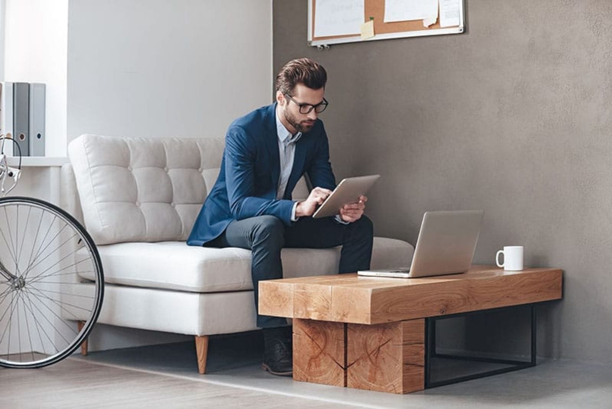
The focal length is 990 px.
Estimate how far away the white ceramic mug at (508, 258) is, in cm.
385.4
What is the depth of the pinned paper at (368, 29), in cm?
453.9
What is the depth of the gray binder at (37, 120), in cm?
423.8
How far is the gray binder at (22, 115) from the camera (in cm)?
419.5
